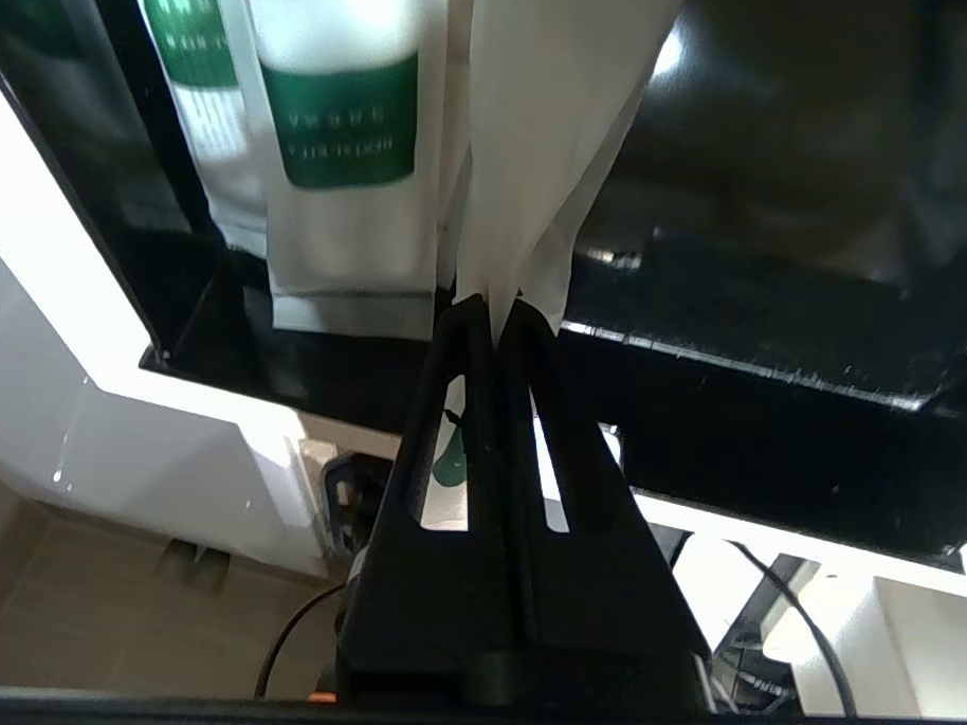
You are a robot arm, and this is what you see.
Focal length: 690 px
Suppose the photo fades out column by column, beginning on the right. Is the white packet at (335, 24) gone before the middle of the picture?
no
Where should a robot be, right or left of the white packet at (335, 24), to push it away from the side edge of the picture it's nearest?
left
